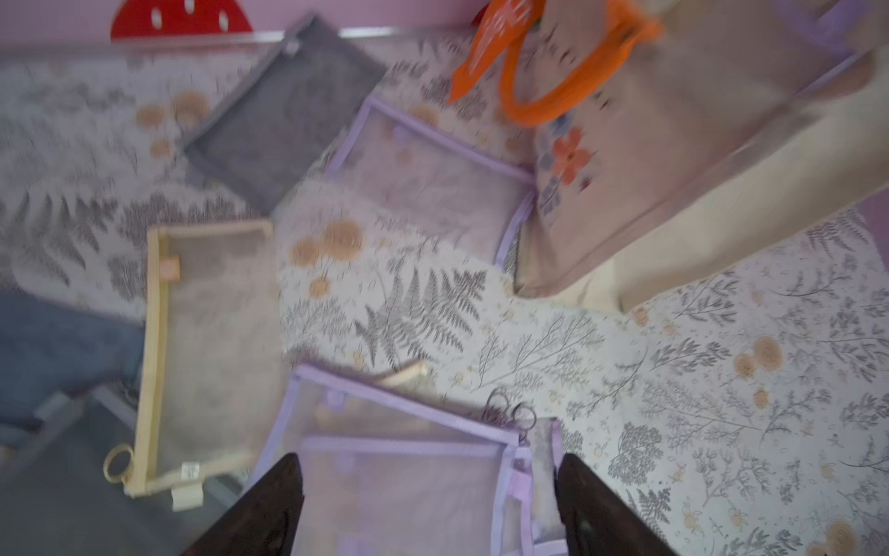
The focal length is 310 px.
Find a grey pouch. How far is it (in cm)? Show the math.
Pixel: (273, 126)
Edge pixels: (221, 181), (349, 43)
Size in pixels = √((349 − 221)² + (181 − 43)²) = 188 px
True size ≈ 22.8 cm
Distance from the camera = focal length × true size / size in pixels = 310 × 22.8 / 188 = 37.6 cm
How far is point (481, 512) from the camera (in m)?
0.313
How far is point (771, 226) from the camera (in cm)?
21.0
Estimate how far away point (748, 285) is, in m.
0.408
